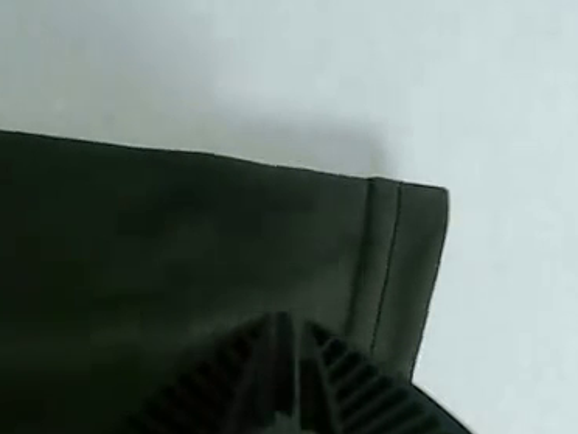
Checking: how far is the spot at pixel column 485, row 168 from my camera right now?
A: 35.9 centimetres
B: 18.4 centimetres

B

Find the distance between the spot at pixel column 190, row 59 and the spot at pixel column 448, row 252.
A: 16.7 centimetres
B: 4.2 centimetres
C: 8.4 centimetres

C

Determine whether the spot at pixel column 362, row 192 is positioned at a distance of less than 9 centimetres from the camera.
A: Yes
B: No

B

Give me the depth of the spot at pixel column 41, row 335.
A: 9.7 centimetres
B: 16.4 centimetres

B

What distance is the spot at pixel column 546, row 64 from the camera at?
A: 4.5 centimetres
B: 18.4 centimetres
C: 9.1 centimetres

B

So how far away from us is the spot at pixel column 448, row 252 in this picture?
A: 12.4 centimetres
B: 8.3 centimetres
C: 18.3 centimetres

C

